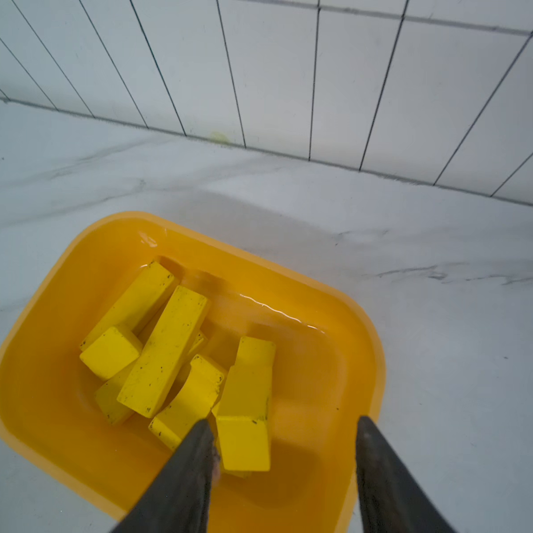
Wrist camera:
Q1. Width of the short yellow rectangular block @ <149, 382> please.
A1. About 3.3 cm

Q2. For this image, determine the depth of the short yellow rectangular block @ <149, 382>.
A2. About 22.3 cm

